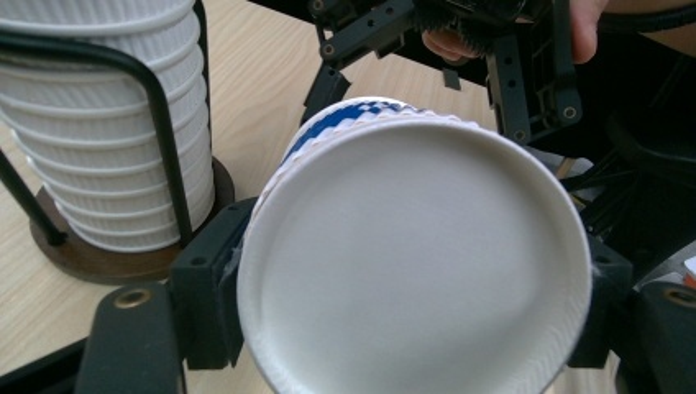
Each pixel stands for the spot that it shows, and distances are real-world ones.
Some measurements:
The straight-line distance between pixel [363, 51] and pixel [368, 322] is 14.0 cm.
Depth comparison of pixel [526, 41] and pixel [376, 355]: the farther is pixel [526, 41].
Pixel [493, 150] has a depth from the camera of 6.4 cm.
